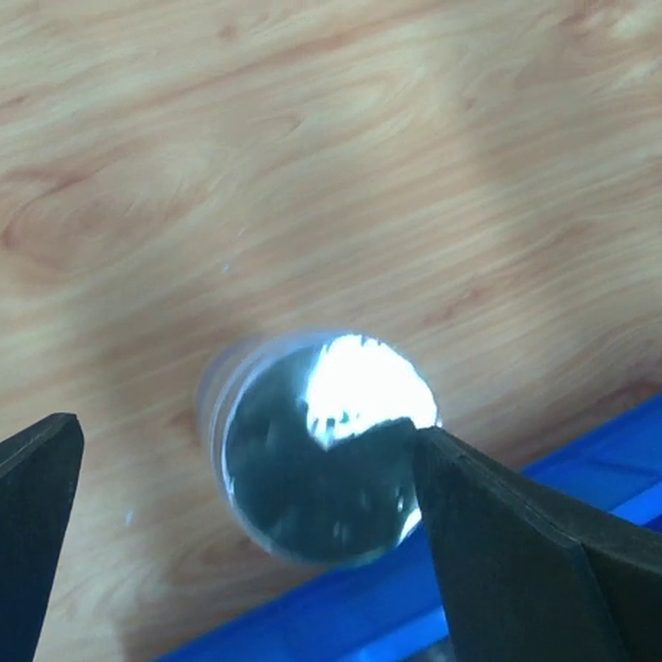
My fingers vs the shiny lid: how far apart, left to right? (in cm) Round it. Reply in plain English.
2 cm right or so.

